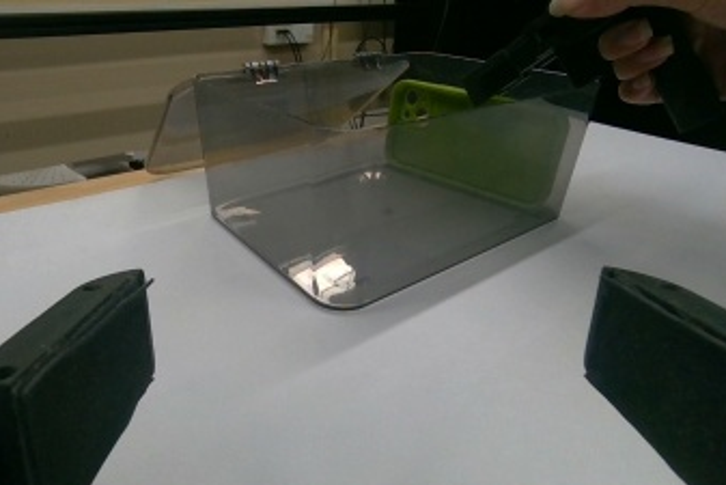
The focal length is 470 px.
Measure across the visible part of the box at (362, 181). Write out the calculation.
True size ≈ 24.9 cm
Opposite edges: (207, 181), (567, 181)
Size in pixels = 567 − 207 = 360 px
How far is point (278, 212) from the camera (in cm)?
25.2
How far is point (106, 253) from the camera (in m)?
0.301
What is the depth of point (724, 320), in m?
0.068
